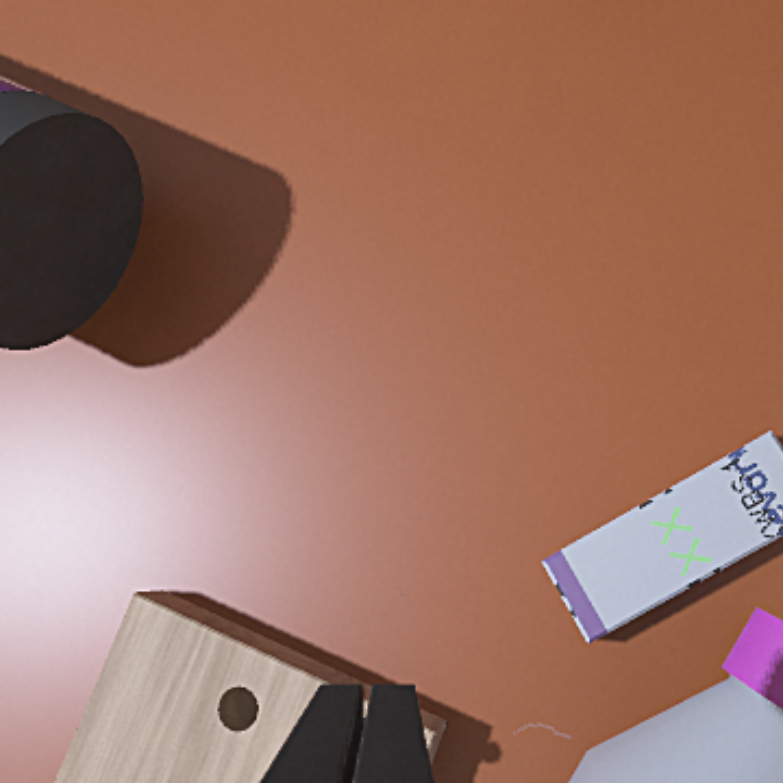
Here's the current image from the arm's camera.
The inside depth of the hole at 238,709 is 9 mm.
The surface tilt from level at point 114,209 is 90 degrees.
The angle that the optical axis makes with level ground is 73 degrees.
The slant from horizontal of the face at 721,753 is 45 degrees.
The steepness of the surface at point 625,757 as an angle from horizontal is 71 degrees.
